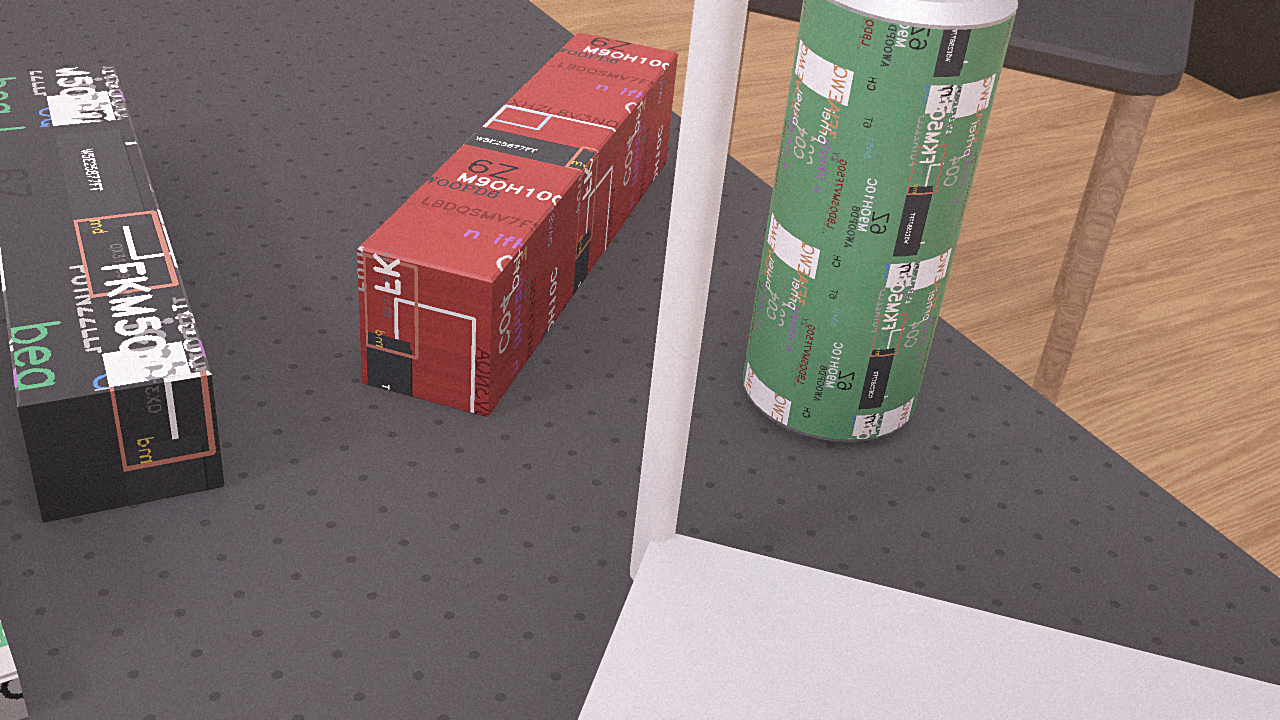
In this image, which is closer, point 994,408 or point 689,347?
point 689,347

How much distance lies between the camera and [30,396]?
0.32 meters

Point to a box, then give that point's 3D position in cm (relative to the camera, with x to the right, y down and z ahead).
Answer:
[96, 304], at (-14.3, -1.5, 35.6)

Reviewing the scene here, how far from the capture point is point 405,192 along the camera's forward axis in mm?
499

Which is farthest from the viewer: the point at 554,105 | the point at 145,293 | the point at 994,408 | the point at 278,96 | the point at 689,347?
the point at 278,96

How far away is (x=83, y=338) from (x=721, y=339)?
19.2 centimetres

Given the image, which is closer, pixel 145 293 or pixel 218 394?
pixel 145 293

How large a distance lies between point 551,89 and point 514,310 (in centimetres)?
11.3

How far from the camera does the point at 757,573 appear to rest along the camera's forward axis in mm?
327

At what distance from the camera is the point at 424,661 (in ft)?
1.03

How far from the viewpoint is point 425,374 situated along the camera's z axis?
39.0 centimetres

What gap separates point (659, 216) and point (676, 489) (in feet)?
0.64

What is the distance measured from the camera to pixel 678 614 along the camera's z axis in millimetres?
314

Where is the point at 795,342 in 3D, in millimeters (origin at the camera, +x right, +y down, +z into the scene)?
(44, -5, 379)

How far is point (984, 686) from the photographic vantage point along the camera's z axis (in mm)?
304

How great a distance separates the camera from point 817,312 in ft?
1.21

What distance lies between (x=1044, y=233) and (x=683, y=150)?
1.71m

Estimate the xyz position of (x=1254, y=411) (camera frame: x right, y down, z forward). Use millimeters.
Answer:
(713, 60, 1569)
